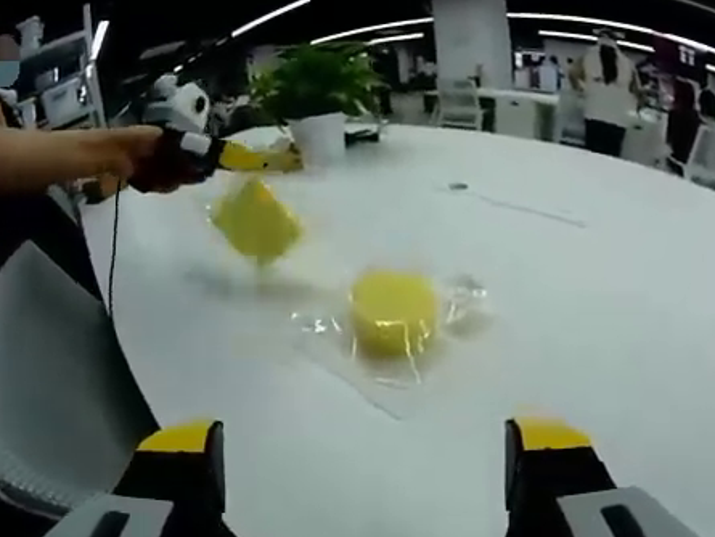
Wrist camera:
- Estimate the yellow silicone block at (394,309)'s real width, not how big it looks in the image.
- 7.2 centimeters
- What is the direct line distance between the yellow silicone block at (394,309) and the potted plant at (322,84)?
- 69.2 centimeters
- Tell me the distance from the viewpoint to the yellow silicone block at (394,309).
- 28.2 centimeters
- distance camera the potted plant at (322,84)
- 74.2 centimeters
